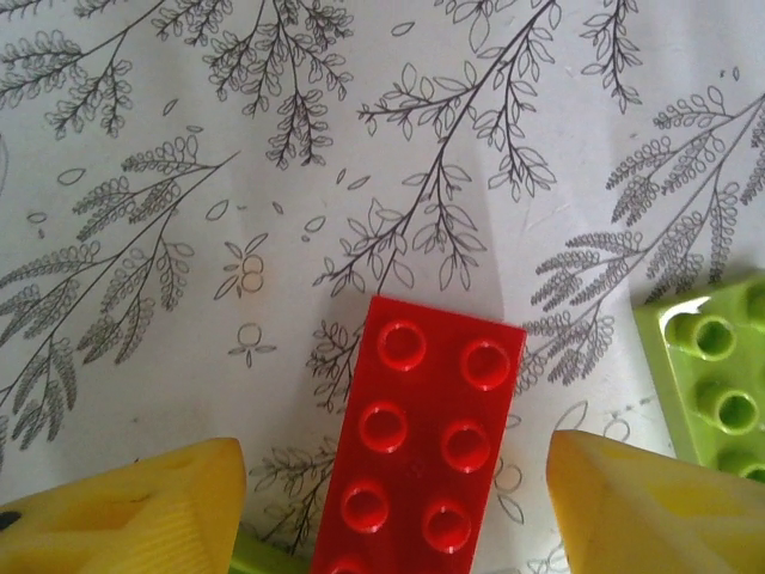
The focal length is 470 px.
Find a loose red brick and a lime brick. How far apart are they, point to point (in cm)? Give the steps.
Loose red brick: at (424, 460), depth ~ 9.1 cm
Lime brick: at (717, 383), depth ~ 9.9 cm
Offset across the image ~ 6.5 cm
Depth offset = 9.9 - 9.1 = 0.8 cm
Distance = sqrt(offset across the image**2 + depth offset**2) = sqrt(6.5**2 + 0.8**2) = 6.5 cm
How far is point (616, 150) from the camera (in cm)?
10.8
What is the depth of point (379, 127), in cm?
10.9
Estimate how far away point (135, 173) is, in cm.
11.1
